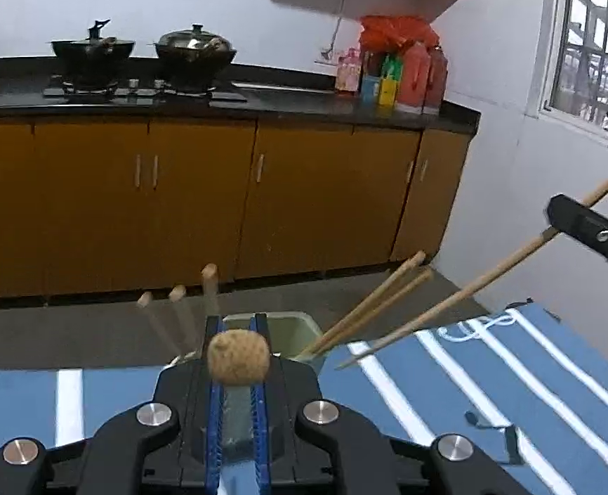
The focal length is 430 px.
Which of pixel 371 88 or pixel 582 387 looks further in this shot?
pixel 371 88

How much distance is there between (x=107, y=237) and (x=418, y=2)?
82.20 inches

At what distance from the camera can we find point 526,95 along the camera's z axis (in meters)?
1.716

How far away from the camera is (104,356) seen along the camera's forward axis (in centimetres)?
128.0

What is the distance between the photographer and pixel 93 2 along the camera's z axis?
1.420 metres

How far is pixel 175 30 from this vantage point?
1648mm

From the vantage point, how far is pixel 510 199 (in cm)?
187.7

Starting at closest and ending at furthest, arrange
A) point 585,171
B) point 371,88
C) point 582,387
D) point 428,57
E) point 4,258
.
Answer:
point 582,387, point 4,258, point 585,171, point 428,57, point 371,88

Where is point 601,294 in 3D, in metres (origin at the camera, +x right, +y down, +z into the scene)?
(1.255, 0.215, 1.494)

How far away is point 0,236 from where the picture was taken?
1181 millimetres

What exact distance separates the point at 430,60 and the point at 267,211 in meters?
1.119

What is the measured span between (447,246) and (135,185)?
1.621 m

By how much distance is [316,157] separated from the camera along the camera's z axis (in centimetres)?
164.4

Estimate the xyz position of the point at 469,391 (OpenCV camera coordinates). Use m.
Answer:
(0.242, 0.205, 0.568)

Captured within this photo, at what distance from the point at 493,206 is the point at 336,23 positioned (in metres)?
1.192

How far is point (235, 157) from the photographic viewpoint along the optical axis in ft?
4.848

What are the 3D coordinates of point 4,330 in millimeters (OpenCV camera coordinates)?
(-1022, 311, 1225)

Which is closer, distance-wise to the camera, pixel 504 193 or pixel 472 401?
pixel 472 401

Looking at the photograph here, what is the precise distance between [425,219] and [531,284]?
626 mm

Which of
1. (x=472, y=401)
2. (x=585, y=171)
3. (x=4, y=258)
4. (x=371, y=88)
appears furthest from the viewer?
(x=371, y=88)

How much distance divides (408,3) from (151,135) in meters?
1.729

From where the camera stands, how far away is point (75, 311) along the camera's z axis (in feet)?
4.714

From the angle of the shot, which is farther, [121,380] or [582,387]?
[582,387]
